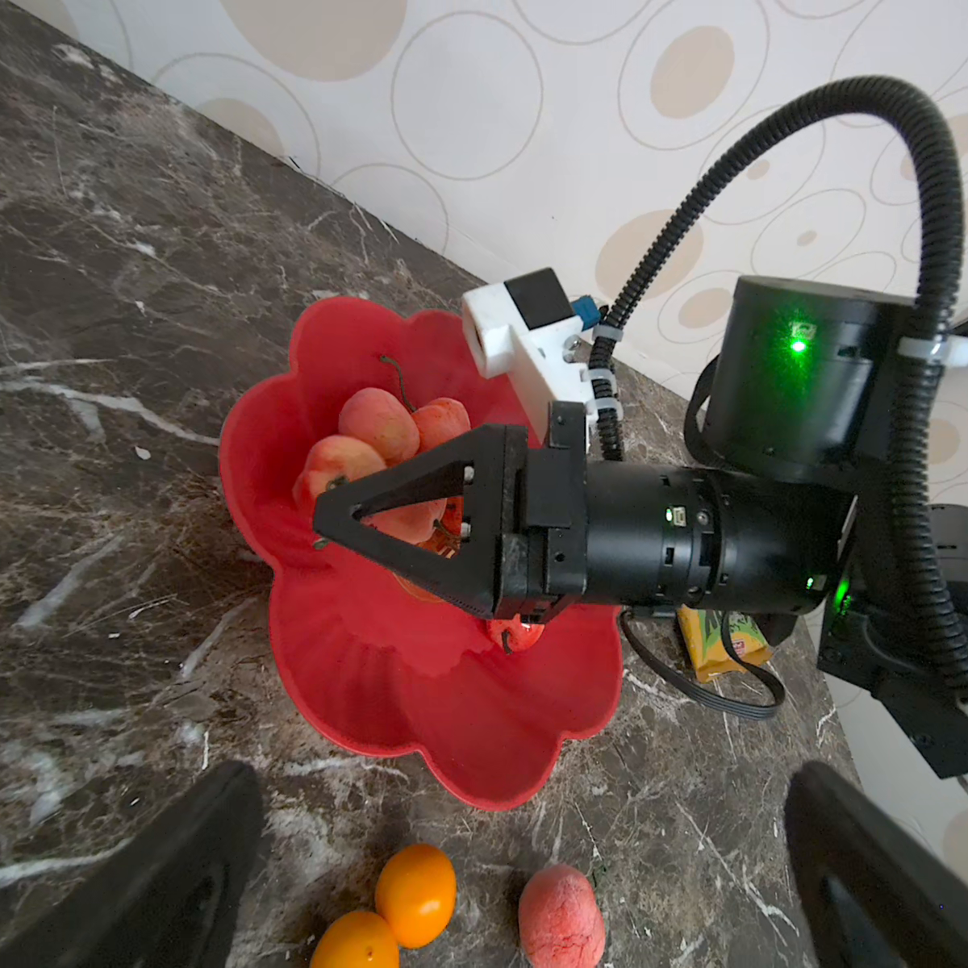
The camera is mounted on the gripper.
the red fruit bowl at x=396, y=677 horizontal side vs hand:
Left
approach-axis distance from the gripper tips to the red fruit bowl:
5 inches
